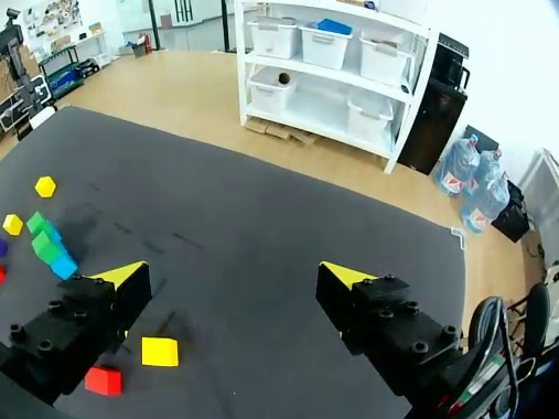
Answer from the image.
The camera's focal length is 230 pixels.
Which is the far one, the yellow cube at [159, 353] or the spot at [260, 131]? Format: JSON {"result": "spot at [260, 131]"}
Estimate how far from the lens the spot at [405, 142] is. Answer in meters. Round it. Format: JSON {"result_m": 1.44}
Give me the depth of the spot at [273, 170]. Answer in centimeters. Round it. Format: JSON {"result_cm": 37}
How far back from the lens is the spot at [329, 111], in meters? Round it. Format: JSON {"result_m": 1.58}
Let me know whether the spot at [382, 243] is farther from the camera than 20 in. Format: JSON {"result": false}
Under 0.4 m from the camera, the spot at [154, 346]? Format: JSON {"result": true}
